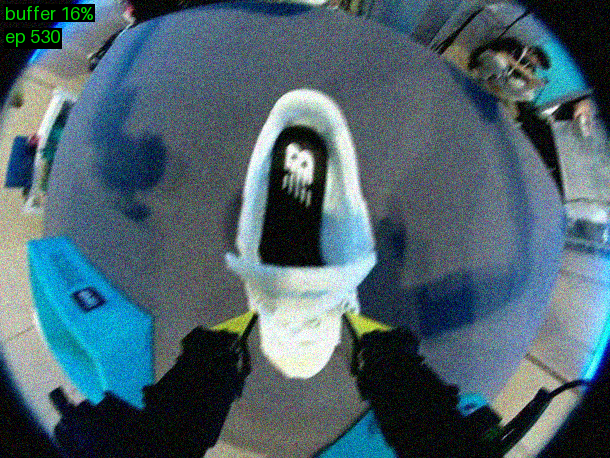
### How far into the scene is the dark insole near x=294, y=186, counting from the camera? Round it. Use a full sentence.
The photo places the dark insole near x=294, y=186 at a depth of 20 cm.

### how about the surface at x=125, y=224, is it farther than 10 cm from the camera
Yes

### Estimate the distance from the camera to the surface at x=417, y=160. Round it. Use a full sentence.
The surface at x=417, y=160 sits 24 cm from the camera.

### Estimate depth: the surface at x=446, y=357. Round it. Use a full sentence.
The camera sees the surface at x=446, y=357 at a depth of 25 cm.

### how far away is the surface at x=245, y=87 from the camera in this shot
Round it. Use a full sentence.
The distance between the camera and the surface at x=245, y=87 comes out to 23 cm.

